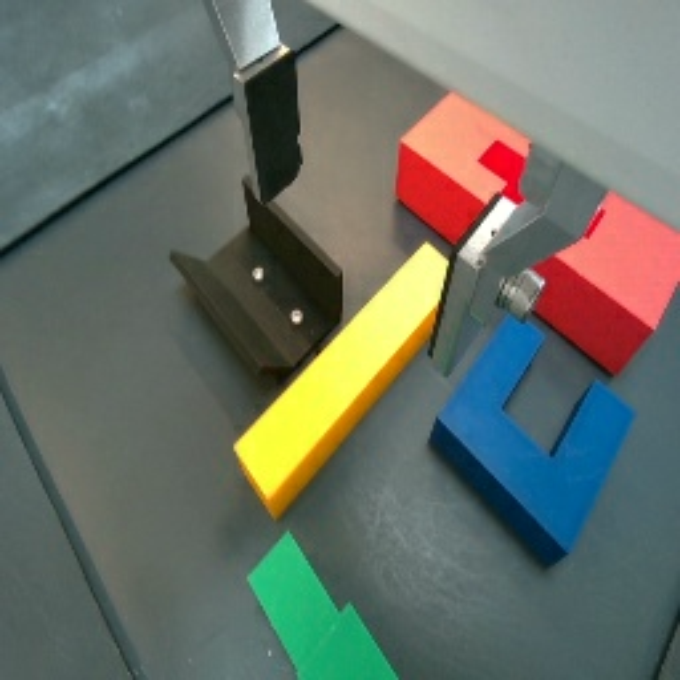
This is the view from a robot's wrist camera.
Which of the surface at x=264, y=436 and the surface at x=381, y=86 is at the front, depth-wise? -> The surface at x=264, y=436
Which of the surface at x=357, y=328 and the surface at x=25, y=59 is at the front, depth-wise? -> The surface at x=357, y=328
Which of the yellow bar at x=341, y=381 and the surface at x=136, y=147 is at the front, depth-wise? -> The yellow bar at x=341, y=381
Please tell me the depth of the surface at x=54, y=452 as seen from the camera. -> 30.9 centimetres
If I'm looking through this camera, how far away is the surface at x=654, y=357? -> 34.1 centimetres
